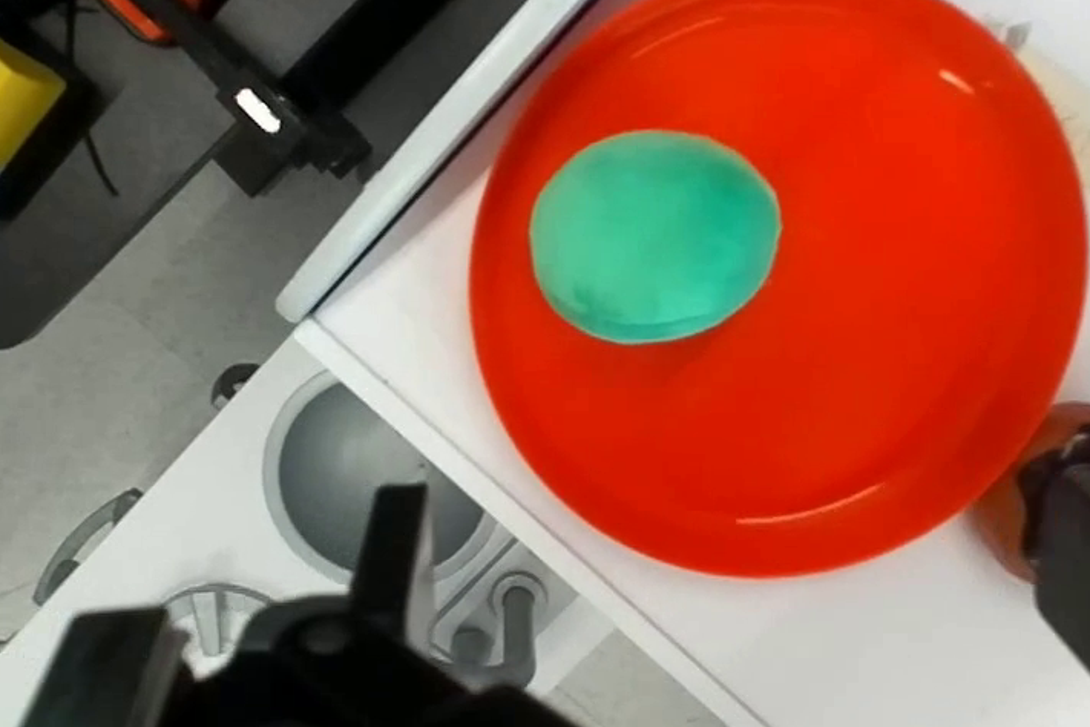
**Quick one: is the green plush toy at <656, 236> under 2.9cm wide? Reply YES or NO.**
NO

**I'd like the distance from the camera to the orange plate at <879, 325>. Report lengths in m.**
0.352m

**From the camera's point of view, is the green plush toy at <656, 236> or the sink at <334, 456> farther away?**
The sink

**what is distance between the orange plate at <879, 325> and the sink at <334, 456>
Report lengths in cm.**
49.6cm

